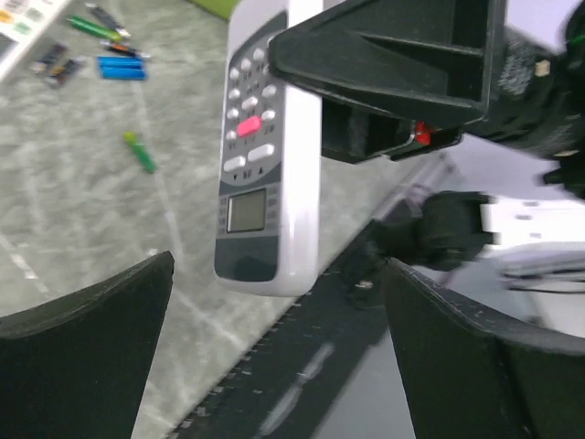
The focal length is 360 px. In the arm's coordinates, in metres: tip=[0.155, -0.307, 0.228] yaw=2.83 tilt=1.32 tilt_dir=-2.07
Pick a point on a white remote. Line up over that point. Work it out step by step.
White remote: pixel (267, 241)
Going straight down, the gripper lands at: (138, 313)
Error right in the image ≈ -0.018 m, after correcting for the viewing angle (in raw pixels, the point is right of the landing spot)
Error up in the image ≈ 0.000 m
Image right, in the arm's axes = (cos(yaw), sin(yaw)) = (cos(2.83), sin(2.83)) = (-0.952, 0.307)
Image up, in the arm's axes = (-sin(yaw), cos(yaw)) = (-0.307, -0.952)
Move = error right · image right + error up · image up = -0.018 · (-0.952, 0.307) + 0.000 · (-0.307, -0.952) = (0.017, -0.006) m
Goal = tip + move = (0.155, -0.307) + (0.017, -0.006) = (0.172, -0.313) m
Distance to move = √(0.017² + (-0.006)²) = 0.018 m
Lined up to begin with (within 0.02 m)? 0.018 < 0.02, so yes
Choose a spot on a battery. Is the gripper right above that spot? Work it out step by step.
Battery: pixel (49, 59)
Going straight down, the gripper lands at: (138, 313)
Error right in the image ≈ -0.114 m
Error up in the image ≈ 0.208 m
Image right, in the arm's axes = (cos(yaw), sin(yaw)) = (cos(2.83), sin(2.83)) = (-0.952, 0.307)
Image up, in the arm's axes = (-sin(yaw), cos(yaw)) = (-0.307, -0.952)
Move = error right · image right + error up · image up = -0.114 · (-0.952, 0.307) + 0.208 · (-0.307, -0.952) = (0.045, -0.233) m
Goal = tip + move = (0.155, -0.307) + (0.045, -0.233) = (0.200, -0.540) m
Distance to move = √(0.045² + (-0.233)²) = 0.237 m
Lined up (within 0.02 m)? 0.237 ≥ 0.02, so no
